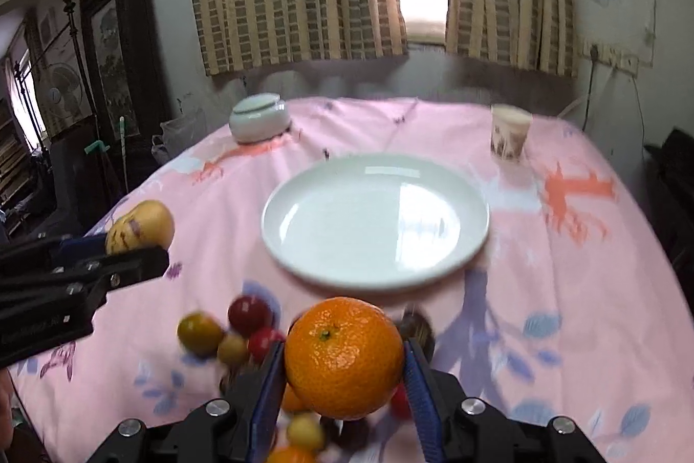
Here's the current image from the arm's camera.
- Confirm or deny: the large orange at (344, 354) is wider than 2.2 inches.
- No
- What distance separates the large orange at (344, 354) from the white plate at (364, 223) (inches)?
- Approx. 11 inches
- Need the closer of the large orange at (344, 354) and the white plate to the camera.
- The large orange
